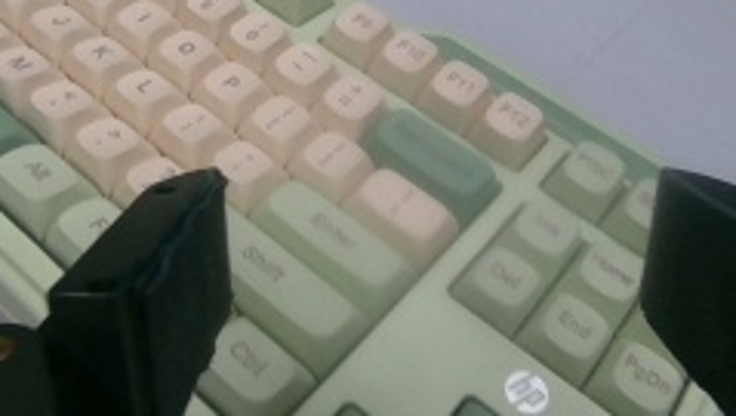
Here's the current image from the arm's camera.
(1) Depth check: which is nearer the camera, pixel x=623, y=269 or pixel x=180, y=248?
Solution: pixel x=180, y=248
(2) Depth check: which is nearer the camera, pixel x=149, y=211 or pixel x=531, y=146?
Solution: pixel x=149, y=211
(3) Depth check: which is nearer the camera, pixel x=309, y=383 or pixel x=207, y=229?
Solution: pixel x=207, y=229
(4) How far does the camera sit from pixel x=528, y=161 in centimeters? Round it. Just the number.
Solution: 19
